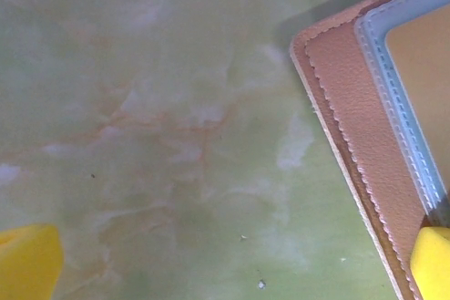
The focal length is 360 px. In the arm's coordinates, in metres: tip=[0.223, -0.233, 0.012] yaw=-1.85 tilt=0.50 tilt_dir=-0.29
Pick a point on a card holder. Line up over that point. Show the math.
Card holder: at (339, 73)
Where the gripper would land: (237, 219)
Error right in the image ≈ 0.026 m
Error up in the image ≈ 0.039 m
Image right, in the arm's axes = (cos(yaw), sin(yaw)) = (cos(-1.85), sin(-1.85)) = (-0.276, -0.961)
Image up, in the arm's axes = (-sin(yaw), cos(yaw)) = (0.961, -0.276)
Move = error right * image right + error up * image up = 0.026 * (-0.276, -0.961) + 0.039 * (0.961, -0.276) = (0.030, -0.036) m
New position = tip + move = (0.223, -0.233) + (0.030, -0.036) = (0.253, -0.269) m
Distance to move = sqrt(0.030^2 + (-0.036)^2) = 0.047 m
Lined up to begin with (within 0.02 m)? 0.047 >= 0.02, so no
